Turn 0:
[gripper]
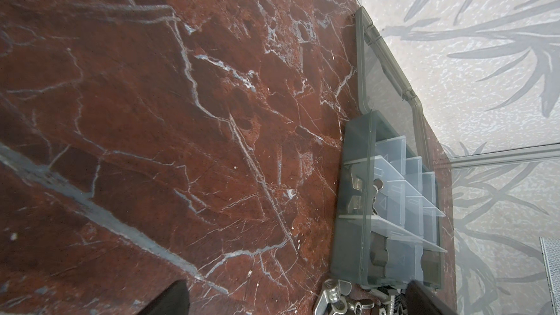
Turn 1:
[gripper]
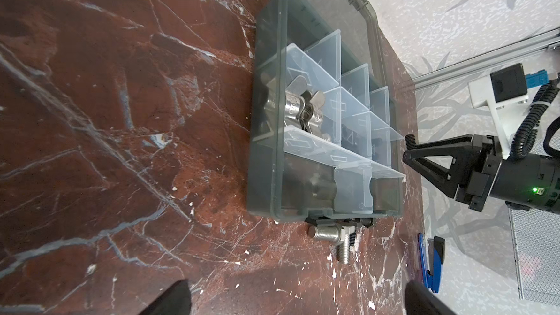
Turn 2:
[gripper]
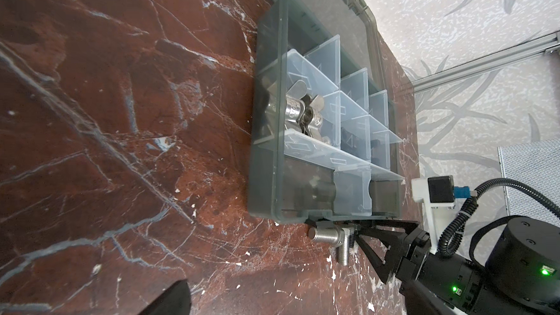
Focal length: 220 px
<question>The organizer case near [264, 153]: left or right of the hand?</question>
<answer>left</answer>
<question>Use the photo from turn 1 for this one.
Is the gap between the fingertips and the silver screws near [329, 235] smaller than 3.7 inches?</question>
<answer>no</answer>
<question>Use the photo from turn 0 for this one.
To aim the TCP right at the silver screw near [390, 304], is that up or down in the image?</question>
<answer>down</answer>
